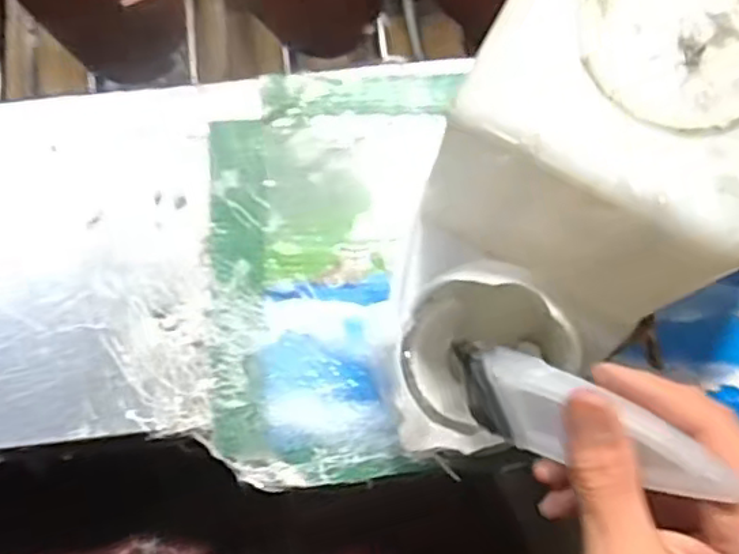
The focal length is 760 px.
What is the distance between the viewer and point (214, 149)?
0.448 meters

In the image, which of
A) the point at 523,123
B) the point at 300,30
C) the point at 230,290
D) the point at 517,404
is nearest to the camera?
the point at 523,123

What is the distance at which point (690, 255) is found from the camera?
29.0 cm

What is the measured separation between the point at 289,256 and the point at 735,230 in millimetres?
239

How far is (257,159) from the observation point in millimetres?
445

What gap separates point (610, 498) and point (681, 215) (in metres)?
0.107

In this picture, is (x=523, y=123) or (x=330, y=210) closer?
(x=523, y=123)

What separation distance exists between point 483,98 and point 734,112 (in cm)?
9.4

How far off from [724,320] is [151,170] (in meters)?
0.345

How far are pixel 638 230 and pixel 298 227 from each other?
20.7cm

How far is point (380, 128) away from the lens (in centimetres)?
45.2

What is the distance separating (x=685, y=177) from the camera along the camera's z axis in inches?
11.10

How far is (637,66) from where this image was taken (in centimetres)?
29.1

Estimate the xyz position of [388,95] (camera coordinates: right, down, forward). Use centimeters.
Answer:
(1.2, -10.8, 45.7)

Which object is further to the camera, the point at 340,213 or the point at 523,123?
the point at 340,213

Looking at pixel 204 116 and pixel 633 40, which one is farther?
pixel 204 116

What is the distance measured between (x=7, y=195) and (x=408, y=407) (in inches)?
10.77

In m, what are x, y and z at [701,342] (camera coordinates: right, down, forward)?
(0.190, 0.038, 0.430)

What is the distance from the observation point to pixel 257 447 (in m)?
0.404

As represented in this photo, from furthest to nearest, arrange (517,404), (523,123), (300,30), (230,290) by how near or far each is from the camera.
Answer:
1. (300,30)
2. (230,290)
3. (517,404)
4. (523,123)

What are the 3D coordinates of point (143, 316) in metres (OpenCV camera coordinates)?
(-0.129, 0.023, 0.433)

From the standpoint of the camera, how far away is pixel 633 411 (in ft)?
0.899

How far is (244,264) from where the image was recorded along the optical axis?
16.98 inches
